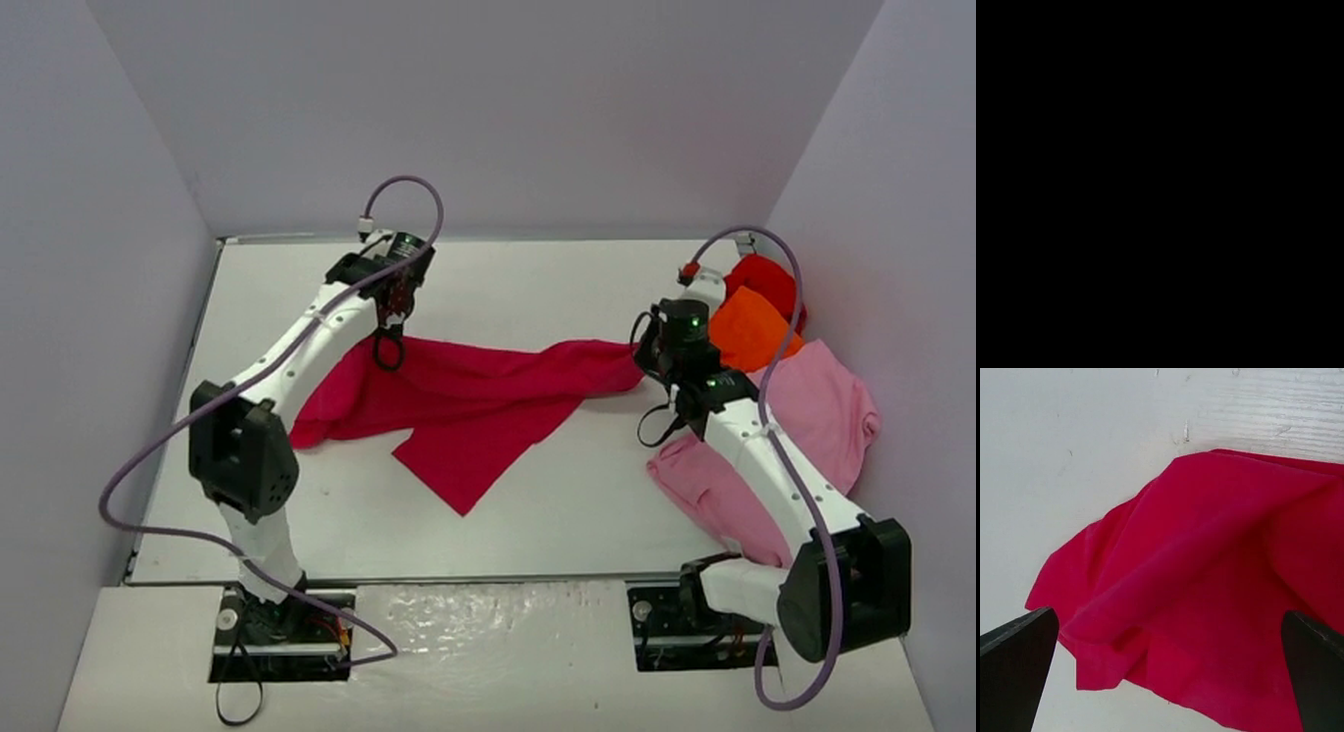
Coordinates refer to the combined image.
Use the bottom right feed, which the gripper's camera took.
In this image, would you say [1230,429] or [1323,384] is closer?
[1323,384]

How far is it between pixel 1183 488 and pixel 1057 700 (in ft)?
0.840

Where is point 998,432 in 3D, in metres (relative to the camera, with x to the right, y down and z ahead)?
(-0.131, -0.095, 0.321)

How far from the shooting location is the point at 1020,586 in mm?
355

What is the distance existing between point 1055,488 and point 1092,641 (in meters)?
0.121

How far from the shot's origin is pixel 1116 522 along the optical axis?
10.85 inches

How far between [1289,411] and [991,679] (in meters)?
0.188

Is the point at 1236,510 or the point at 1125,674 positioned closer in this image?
the point at 1236,510

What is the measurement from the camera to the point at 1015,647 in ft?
0.380

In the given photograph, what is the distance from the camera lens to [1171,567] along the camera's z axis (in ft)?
0.755

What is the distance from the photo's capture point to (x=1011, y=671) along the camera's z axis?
0.368ft

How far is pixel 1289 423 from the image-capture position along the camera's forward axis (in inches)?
8.12

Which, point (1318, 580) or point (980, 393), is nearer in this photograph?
point (1318, 580)

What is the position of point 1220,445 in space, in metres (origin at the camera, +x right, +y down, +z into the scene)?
(0.035, -0.061, 0.229)

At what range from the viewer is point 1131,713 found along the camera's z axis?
32.1cm

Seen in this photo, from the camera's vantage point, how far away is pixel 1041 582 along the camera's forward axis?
329 mm

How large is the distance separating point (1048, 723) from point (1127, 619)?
0.685 ft

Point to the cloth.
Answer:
(1266, 558)
